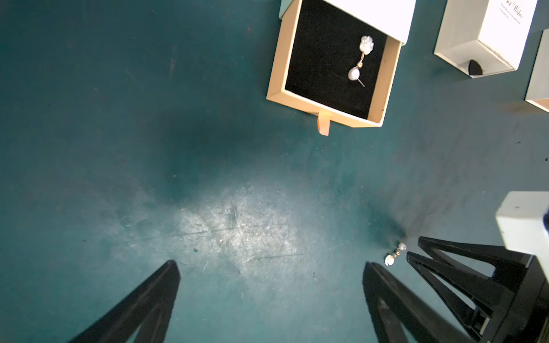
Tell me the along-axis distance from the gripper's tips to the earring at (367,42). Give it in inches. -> 4.1 in
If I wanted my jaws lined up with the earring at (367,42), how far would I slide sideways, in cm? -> Right by 7.0 cm
